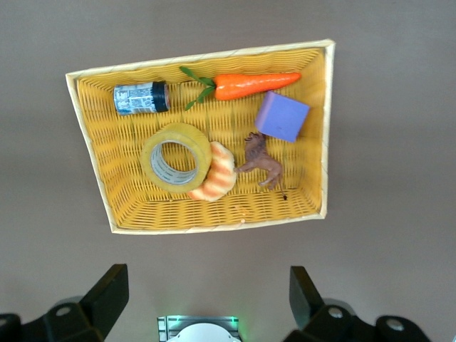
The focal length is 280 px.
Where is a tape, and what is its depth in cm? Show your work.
Position in the image: (172, 179)
Endpoints: (151, 180), (205, 136)
Apparent size = √((205 - 151)² + (180 - 136)²) = 70 px
Real size ≈ 11.9 cm
Distance = focal length × real size / apparent size = 280 × 11.9 / 70 = 47.6 cm
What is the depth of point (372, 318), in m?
0.666
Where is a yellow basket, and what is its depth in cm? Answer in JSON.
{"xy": [140, 208], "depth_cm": 53.4}
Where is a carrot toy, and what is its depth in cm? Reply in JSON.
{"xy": [230, 85], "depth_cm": 43.0}
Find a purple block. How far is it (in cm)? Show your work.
Position in the image: (281, 117)
Endpoints: (260, 109), (301, 126)
Apparent size = √((301 - 260)² + (126 - 109)²) = 44 px
Real size ≈ 7.1 cm
Distance = focal length × real size / apparent size = 280 × 7.1 / 44 = 45.2 cm
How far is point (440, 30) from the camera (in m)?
0.445
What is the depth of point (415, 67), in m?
0.463
